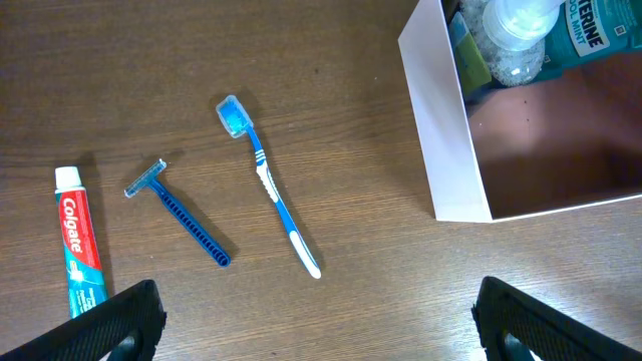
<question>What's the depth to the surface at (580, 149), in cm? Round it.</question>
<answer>33 cm.</answer>
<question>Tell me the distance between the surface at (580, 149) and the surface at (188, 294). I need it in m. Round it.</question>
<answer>That's roughly 0.42 m.</answer>
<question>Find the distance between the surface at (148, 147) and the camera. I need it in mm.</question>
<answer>I'd say 310 mm.</answer>
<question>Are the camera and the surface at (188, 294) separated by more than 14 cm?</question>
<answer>Yes.</answer>
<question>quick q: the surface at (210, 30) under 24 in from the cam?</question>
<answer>Yes.</answer>
